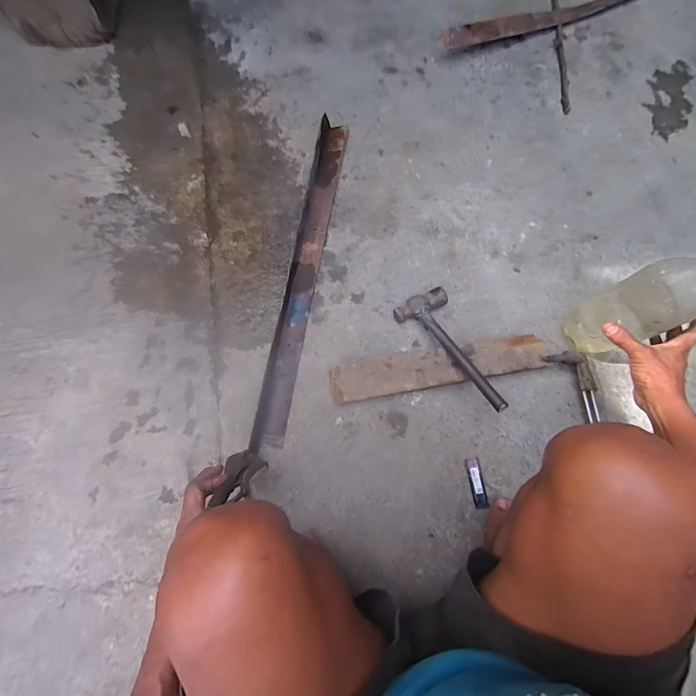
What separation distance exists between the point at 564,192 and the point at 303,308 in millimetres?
617

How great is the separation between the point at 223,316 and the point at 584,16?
1162 millimetres

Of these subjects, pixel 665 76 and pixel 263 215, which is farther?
pixel 665 76

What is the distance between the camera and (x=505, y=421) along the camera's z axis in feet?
2.157

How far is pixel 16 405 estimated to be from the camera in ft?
2.169

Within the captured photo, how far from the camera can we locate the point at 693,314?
49.6cm

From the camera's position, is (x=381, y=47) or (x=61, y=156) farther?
(x=381, y=47)

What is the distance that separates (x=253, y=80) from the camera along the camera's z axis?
0.873 metres

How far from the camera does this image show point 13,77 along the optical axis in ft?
2.878

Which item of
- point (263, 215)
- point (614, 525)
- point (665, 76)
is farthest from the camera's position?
point (665, 76)

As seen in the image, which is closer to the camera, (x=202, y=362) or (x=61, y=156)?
(x=202, y=362)

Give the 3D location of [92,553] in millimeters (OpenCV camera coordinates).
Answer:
(-423, 341, 591)

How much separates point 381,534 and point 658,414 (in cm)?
44.7

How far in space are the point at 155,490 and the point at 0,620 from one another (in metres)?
0.281

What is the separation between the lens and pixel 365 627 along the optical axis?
13.78 inches

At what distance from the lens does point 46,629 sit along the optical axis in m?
0.556

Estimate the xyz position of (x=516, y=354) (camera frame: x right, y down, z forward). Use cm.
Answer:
(30.8, 1.1, 65.4)

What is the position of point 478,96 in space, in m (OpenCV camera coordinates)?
(0.310, -0.599, 0.850)

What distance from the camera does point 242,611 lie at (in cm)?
23.7

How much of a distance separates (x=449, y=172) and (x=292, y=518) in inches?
30.62

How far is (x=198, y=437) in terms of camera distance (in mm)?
650

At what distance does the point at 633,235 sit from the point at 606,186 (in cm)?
12.2

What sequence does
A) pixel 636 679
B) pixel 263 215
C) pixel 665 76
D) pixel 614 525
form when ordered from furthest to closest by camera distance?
pixel 665 76, pixel 263 215, pixel 636 679, pixel 614 525
